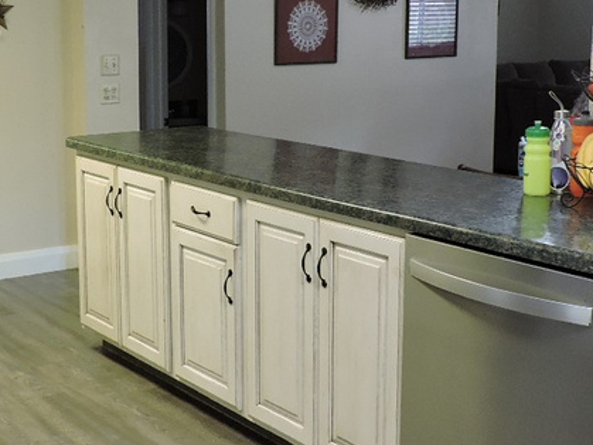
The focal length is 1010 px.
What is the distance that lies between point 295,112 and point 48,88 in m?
1.95

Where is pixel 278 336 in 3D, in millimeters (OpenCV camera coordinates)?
(-61, 356, 3198)

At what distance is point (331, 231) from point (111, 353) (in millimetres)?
1698

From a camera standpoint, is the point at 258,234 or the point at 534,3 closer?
the point at 258,234

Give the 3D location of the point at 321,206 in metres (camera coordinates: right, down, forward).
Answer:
(0.07, -0.05, 2.92)

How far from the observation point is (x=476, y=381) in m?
2.56

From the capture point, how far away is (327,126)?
7061 millimetres

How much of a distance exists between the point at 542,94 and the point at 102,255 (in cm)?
574

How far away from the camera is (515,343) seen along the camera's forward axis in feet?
8.02

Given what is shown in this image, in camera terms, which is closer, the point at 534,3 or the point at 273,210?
the point at 273,210

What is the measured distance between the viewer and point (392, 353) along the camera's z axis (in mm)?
2806

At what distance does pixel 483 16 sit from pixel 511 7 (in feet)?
10.4

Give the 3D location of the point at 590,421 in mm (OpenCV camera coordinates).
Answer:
(656, 442, 2331)

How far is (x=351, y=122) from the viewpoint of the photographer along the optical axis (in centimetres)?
723

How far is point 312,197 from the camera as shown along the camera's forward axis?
116 inches

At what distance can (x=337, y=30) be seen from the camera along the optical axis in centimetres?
701

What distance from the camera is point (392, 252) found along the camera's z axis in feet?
9.00

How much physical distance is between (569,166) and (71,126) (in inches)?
132

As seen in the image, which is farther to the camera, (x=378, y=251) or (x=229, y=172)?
(x=229, y=172)

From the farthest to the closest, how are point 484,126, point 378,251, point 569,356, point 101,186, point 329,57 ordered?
point 484,126 → point 329,57 → point 101,186 → point 378,251 → point 569,356

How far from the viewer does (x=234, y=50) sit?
6438mm

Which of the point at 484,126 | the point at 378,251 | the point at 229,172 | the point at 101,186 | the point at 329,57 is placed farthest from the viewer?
the point at 484,126

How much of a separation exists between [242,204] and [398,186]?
1.67ft
